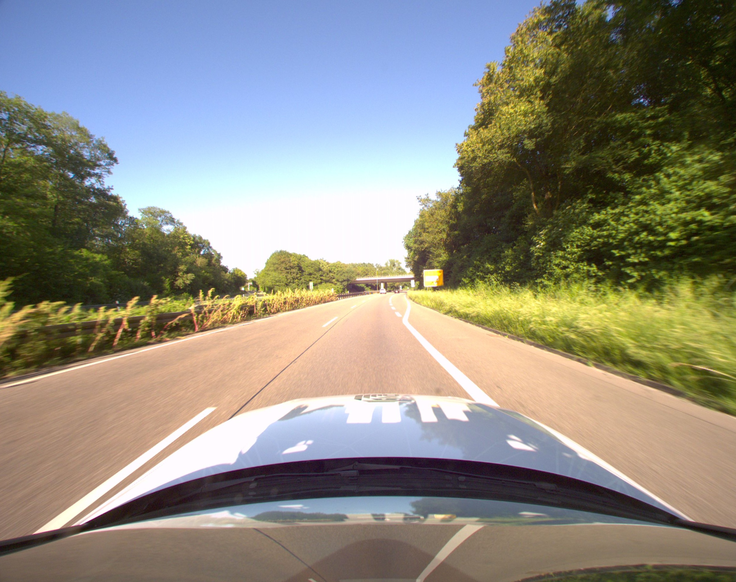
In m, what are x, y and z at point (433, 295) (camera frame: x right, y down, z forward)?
(4.80, 0.49, 22.05)

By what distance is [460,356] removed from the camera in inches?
240

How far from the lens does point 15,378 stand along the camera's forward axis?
440 centimetres

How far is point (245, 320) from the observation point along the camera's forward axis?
40.4 feet

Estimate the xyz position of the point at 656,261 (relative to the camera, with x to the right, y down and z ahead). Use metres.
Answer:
(8.60, -0.83, 8.37)

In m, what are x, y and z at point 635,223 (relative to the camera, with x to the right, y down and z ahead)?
(8.82, -2.18, 9.24)

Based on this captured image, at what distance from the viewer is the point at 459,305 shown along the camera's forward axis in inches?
610

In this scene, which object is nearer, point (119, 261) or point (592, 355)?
point (592, 355)

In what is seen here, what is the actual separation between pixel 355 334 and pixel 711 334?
7.52 metres

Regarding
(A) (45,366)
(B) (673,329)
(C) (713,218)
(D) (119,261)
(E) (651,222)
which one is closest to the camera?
(B) (673,329)

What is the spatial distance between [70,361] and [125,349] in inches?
44.7

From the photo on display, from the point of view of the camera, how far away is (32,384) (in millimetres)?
4053

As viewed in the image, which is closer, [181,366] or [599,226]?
[181,366]

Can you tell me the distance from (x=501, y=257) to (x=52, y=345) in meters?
22.8

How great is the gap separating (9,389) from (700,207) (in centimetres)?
1441

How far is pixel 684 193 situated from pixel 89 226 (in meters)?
62.1

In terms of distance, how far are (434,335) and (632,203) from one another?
866cm

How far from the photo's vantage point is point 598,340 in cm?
573

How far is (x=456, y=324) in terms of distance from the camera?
11599mm

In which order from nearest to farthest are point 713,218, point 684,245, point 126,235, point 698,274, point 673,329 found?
point 673,329 < point 713,218 < point 698,274 < point 684,245 < point 126,235

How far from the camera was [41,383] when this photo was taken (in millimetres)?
4172

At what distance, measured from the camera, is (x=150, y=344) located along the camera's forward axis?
7000mm

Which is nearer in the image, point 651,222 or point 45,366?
point 45,366
